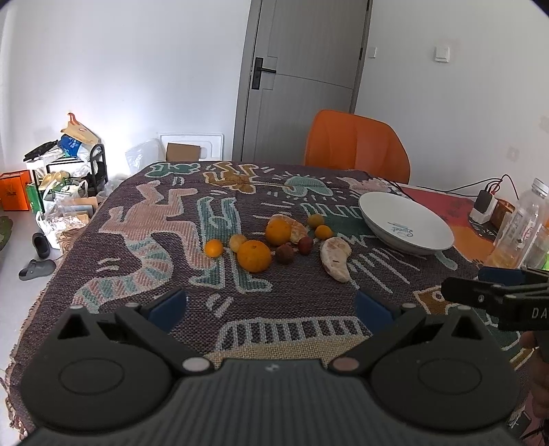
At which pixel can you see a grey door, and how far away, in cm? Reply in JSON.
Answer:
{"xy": [302, 69], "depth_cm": 155.7}

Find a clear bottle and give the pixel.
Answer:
(528, 220)

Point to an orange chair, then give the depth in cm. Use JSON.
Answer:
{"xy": [357, 144], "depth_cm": 96.6}

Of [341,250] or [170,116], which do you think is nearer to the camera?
[341,250]

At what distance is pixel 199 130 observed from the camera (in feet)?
5.531

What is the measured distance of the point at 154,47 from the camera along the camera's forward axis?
127.4 cm

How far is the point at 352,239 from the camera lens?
408mm

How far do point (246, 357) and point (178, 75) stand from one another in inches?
70.83

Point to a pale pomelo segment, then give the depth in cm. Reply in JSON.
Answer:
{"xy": [336, 261], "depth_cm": 33.8}

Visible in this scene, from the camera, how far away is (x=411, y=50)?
105.3 centimetres

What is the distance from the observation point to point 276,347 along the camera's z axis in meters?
0.231

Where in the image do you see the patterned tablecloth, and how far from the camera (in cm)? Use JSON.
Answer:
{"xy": [172, 240], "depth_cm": 34.4}

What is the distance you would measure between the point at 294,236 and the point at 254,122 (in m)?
1.558

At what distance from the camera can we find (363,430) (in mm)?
37

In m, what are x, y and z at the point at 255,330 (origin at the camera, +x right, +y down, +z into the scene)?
(-0.017, 0.103, 0.247)

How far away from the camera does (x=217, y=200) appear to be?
0.456m

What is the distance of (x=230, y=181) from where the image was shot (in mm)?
537

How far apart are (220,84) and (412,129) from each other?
1266mm

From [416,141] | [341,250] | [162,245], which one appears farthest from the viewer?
[416,141]

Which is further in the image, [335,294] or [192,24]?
[192,24]

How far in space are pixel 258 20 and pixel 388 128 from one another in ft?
3.911

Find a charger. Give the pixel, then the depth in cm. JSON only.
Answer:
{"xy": [486, 202], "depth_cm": 59.5}

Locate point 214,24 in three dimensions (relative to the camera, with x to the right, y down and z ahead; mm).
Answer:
(-381, -1373, 1274)
